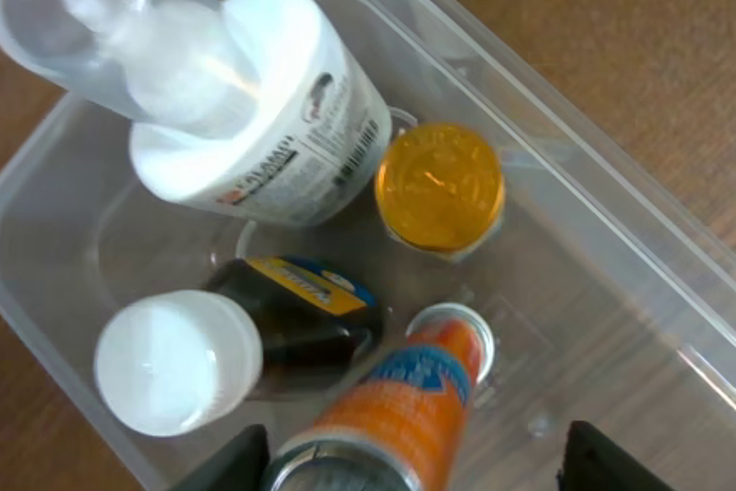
(1) need width of the small gold-lidded jar near (x=441, y=190)
(Unit: mm) Just the number.
Solution: 40
(2) The small gold-lidded jar near (x=441, y=190) — depth (mm)? Just the number.
Solution: 166
(3) What's the distance from my viewpoint to the white Calamol bottle near (x=232, y=76) (mm)? Just the number.
Solution: 120
(4) How far is the small gold-lidded jar near (x=441, y=190) from the white cap near (x=176, y=366) (mm)? Just the number.
Solution: 89
